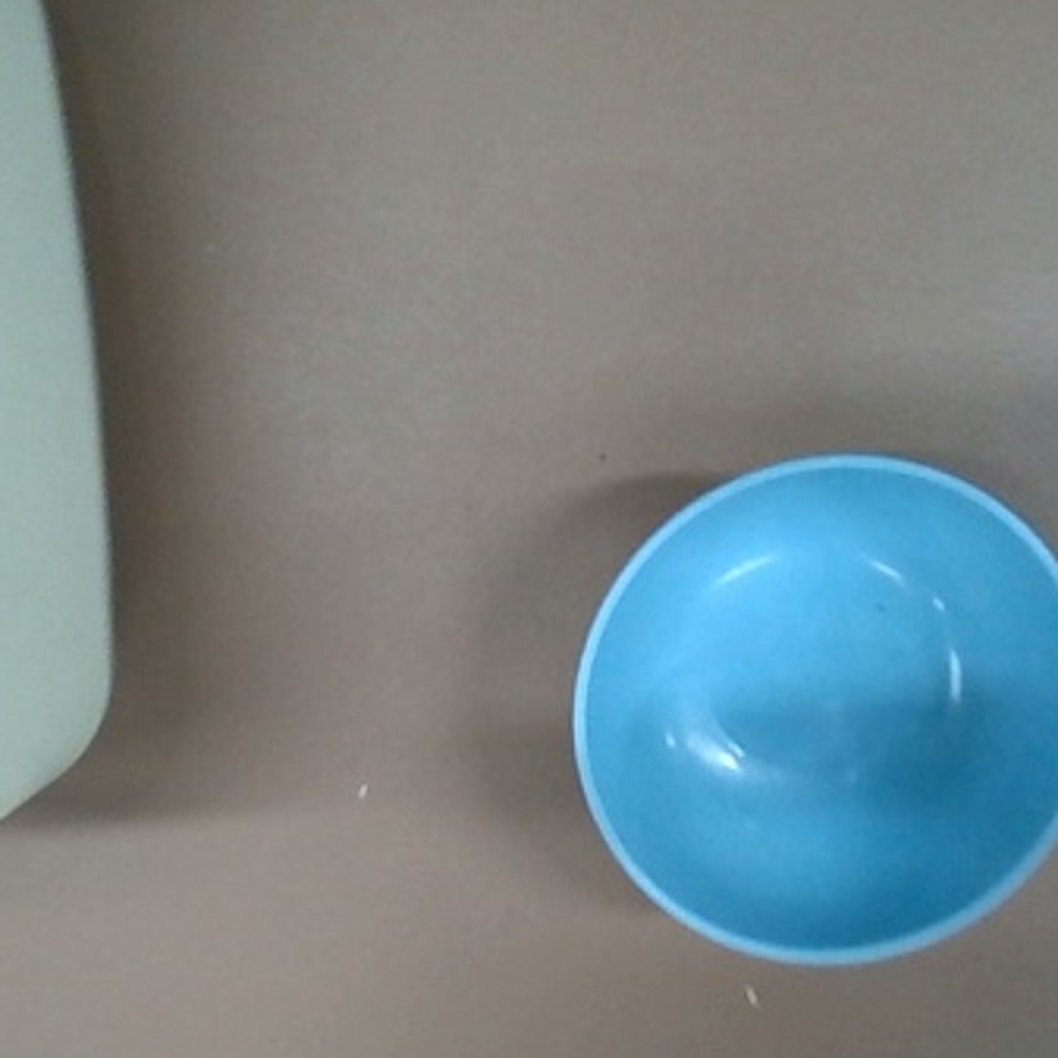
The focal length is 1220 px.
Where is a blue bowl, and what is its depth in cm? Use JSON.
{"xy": [842, 701], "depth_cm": 35.7}
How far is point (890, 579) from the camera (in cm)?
34.4
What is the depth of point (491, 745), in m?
0.37
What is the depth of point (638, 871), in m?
0.32
